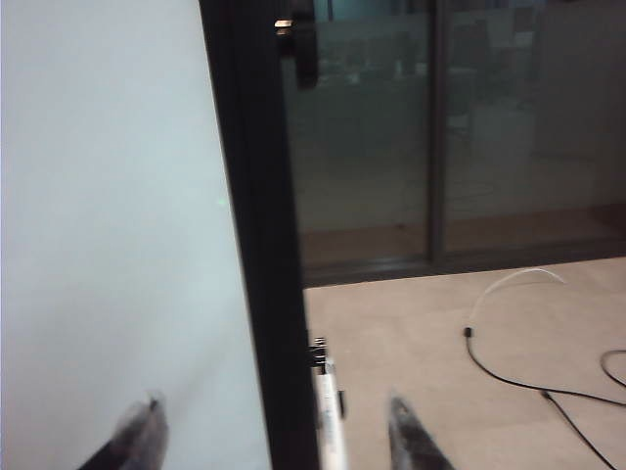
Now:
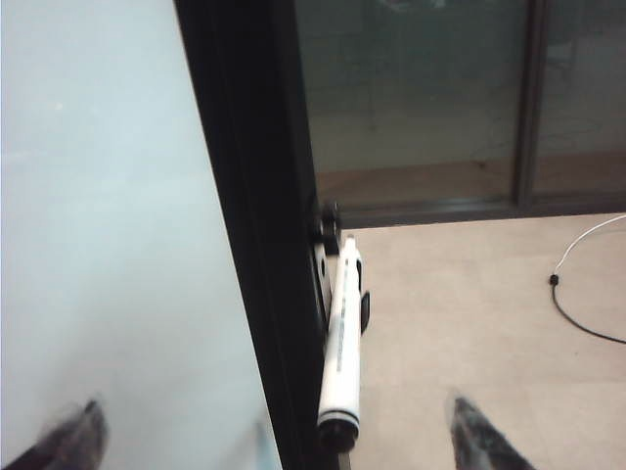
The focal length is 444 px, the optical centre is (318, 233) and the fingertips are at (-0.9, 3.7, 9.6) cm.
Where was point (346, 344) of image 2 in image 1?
[335, 432]
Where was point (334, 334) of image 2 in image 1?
[324, 426]
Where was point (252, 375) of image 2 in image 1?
[260, 456]
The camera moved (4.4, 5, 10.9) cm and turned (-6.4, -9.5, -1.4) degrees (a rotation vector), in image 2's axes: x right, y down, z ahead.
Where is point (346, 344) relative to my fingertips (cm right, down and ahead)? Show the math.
Same point in image 1: (335, 432)
Lens distortion: small
Without the rotation = (335, 432) rotated by (6.4, 9.5, 1.4) degrees = (403, 379)
Parallax in x = 403 − 346 = 57 px
Pixels from centre = 403 − 318 = 85 px
Depth = (focal length × move right − pixels from centre × move ahead) ÷ parallax = (444 × 4.4 − 85 × 10.9) ÷ 57 = (1953.6 − 926.5) ÷ 57 = 1027.1 ÷ 57 = 18.0 cm
Right of the camera = (x − centre x) × depth ÷ focal length = (346 − 318) × 18.0 ÷ 444 = 1.1 cm
Down from the camera = (y − centre y) × depth ÷ focal length = (344 − 233) × 18.0 ÷ 444 = 4.5 cm
Offset = (right, down, depth) − fingertips = (1.1, 4.5, 18.0) − (-0.9, 3.7, 9.6) = (2.0, 0.8, 8.4) cm
Between the fingers? no
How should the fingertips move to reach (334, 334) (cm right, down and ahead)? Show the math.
Same point in image 1: (324, 426)
Lens distortion: small
Without the rotation = (324, 426) rotated by (6.4, 9.5, 1.4) degrees = (393, 373)
Parallax in x = 393 − 334 = 59 px
Pixels from centre = 393 − 318 = 75 px
Depth = (focal length × move right − pixels from centre × move ahead) ÷ parallax = (444 × 4.4 − 75 × 10.9) ÷ 59 = (1953.6 − 817.5) ÷ 59 = 1136.1 ÷ 59 = 19.3 cm
Right of the camera = (x − centre x) × depth ÷ focal length = (334 − 318) × 19.3 ÷ 444 = 0.7 cm
Down from the camera = (y − centre y) × depth ÷ focal length = (334 − 233) × 19.3 ÷ 444 = 4.4 cm
Offset = (right, down, depth) − fingertips = (0.7, 4.4, 19.3) − (-0.9, 3.7, 9.6) = (1.6, 0.7, 9.7) cm
Between the fingers? no
